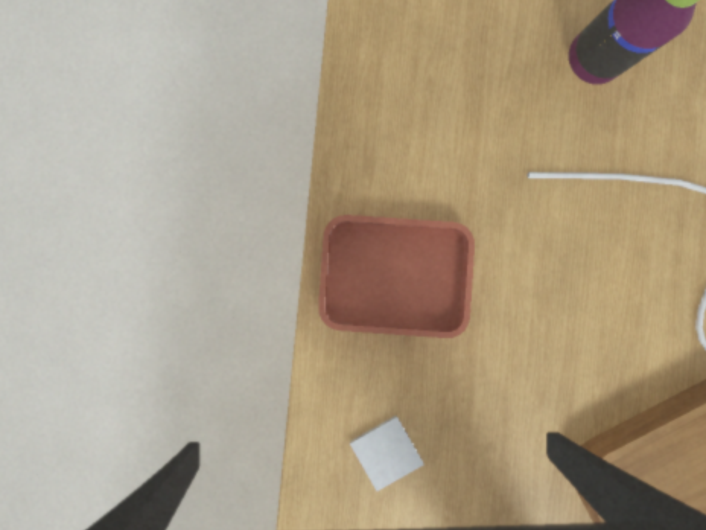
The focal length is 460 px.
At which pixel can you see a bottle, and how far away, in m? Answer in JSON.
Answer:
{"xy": [639, 20], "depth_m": 0.345}

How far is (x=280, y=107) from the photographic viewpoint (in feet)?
3.827

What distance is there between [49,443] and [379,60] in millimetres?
1268

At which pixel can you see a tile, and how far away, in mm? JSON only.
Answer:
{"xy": [387, 453], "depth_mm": 432}

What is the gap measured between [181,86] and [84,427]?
0.909 m

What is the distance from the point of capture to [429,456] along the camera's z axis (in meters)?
0.439

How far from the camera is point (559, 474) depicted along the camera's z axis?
1.445 ft

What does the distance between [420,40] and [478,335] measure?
0.936ft

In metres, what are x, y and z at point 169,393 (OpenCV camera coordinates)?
(-0.469, 0.328, 1.170)

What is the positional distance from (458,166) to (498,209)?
5.5cm

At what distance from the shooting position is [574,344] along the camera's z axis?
0.439 meters

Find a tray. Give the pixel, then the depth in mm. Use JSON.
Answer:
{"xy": [396, 276], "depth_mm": 434}

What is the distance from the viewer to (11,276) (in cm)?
116.2

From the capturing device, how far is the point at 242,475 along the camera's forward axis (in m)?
1.174

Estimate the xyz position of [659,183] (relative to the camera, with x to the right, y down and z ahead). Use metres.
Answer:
(0.288, -0.077, 0.439)

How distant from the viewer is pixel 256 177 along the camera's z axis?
116.7cm

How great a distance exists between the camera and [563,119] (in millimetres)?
437
